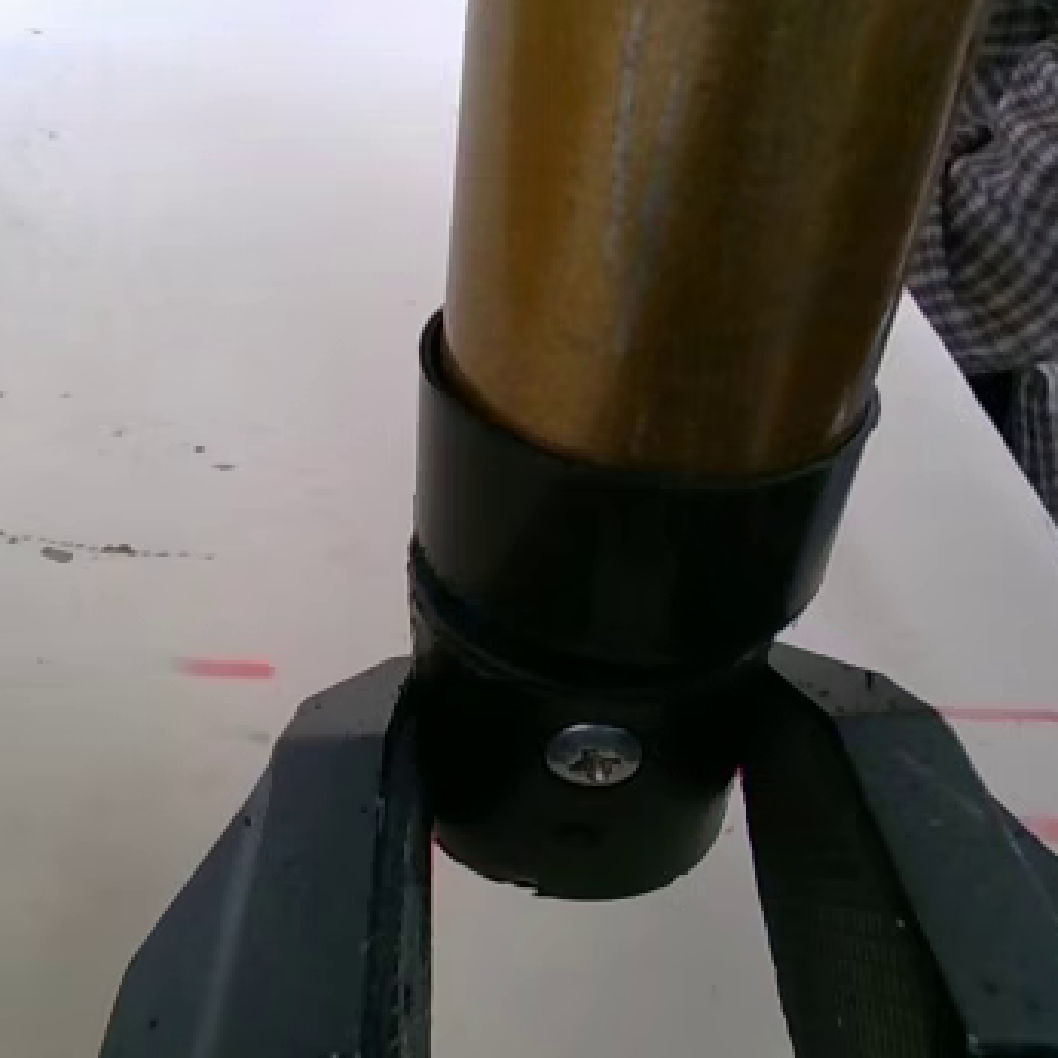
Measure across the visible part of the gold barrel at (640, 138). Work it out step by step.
Actual size ≈ 2.6 cm
Endpoints: (459, 125), (932, 159)
Size in pixels = √((932 − 459)² + (159 − 125)²) = 474 px
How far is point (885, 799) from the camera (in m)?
0.070
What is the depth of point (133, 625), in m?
0.152
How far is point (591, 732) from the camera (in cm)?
8.2
